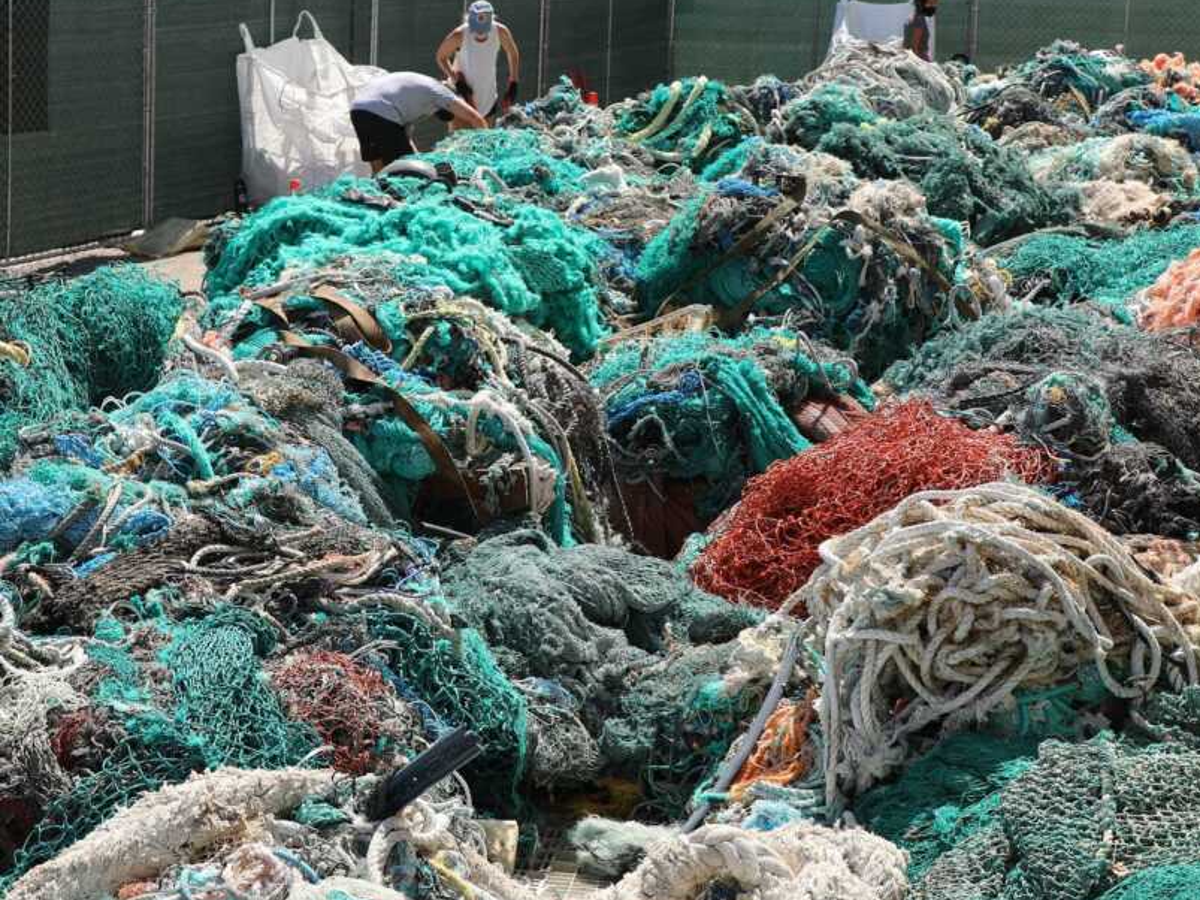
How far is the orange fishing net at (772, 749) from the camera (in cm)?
522.3
